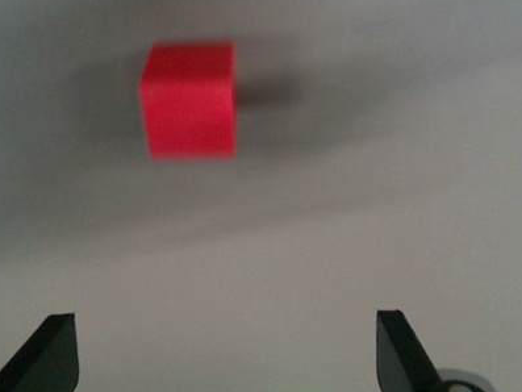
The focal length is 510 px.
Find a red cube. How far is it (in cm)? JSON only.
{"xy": [186, 88], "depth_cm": 19.4}
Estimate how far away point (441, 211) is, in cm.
27.8
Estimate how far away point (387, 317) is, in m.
0.141
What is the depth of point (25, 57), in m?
0.222
